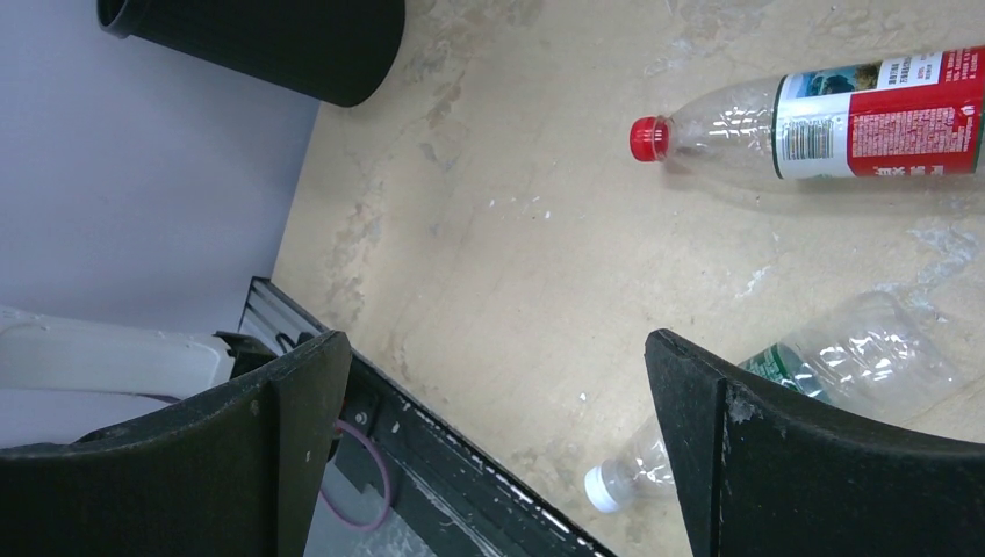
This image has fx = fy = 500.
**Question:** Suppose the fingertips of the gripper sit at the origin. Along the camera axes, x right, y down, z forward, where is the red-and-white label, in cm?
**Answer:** (19.7, -10.2, 10.5)

